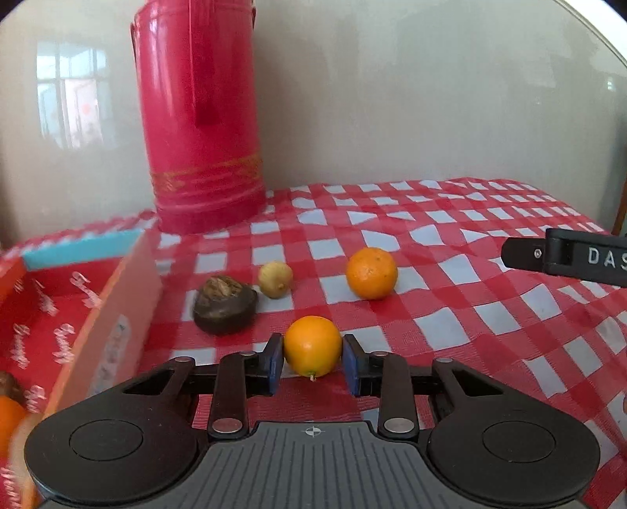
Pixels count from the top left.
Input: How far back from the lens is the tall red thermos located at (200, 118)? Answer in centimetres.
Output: 24.6 cm
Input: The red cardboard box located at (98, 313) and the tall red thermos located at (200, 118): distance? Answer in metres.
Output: 0.213 m
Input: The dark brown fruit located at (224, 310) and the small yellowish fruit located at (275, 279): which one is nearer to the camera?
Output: the dark brown fruit
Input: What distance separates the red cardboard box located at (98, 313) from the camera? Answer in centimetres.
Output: 12.3 cm
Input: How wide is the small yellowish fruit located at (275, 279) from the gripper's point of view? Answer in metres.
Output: 0.026 m
